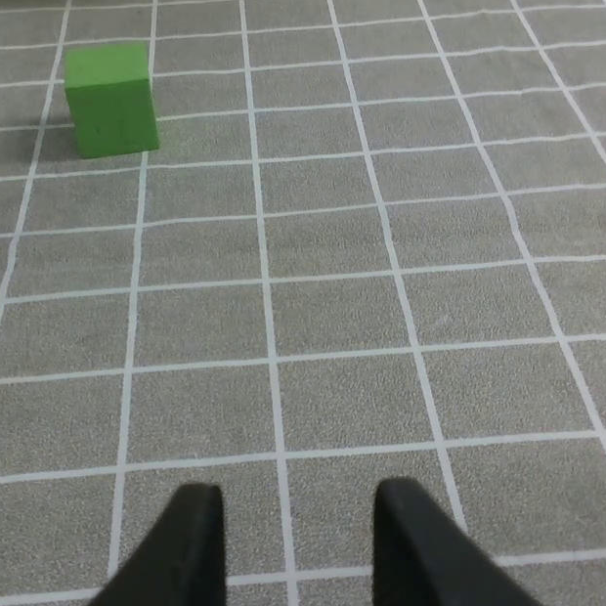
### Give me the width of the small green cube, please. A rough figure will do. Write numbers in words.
three centimetres

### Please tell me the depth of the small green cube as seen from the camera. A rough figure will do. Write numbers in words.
thirty-five centimetres

